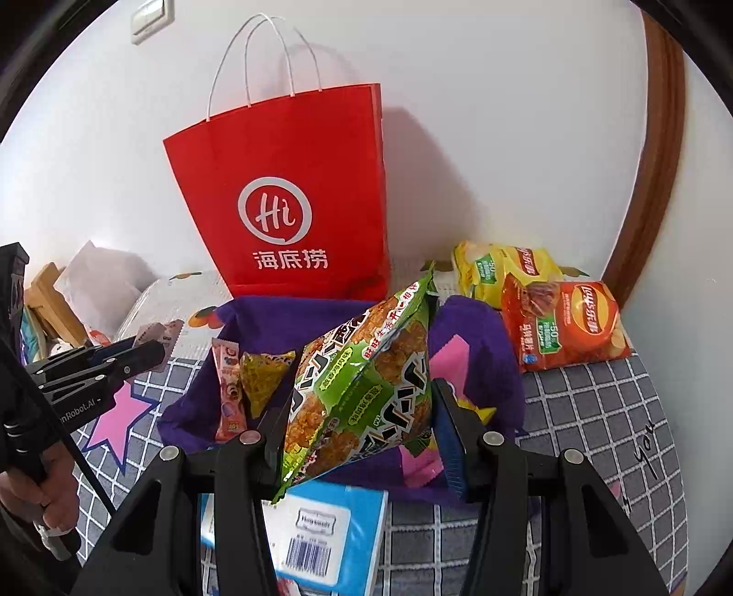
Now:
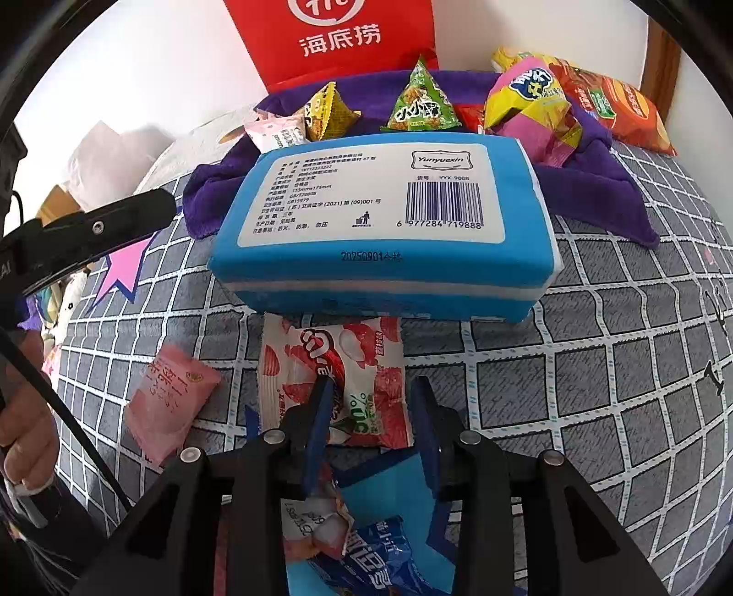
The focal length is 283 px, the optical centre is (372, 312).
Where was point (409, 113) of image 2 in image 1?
hidden
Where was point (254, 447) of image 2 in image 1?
on the gripper
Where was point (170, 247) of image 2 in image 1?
[149, 444]
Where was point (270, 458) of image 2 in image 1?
on the gripper
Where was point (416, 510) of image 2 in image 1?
out of view
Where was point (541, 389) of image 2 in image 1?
out of view
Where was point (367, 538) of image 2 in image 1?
out of view
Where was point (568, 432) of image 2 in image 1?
out of view
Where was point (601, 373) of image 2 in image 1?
out of view
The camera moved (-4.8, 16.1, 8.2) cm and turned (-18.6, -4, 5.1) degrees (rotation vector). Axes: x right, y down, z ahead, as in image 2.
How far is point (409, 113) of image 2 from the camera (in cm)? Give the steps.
In image 1: hidden, so can't triangulate
Estimated depth ≈ 20.1 cm
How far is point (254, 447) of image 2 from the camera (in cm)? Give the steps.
In image 1: it moves with the camera, so can't triangulate
Estimated depth ≈ 6.8 cm
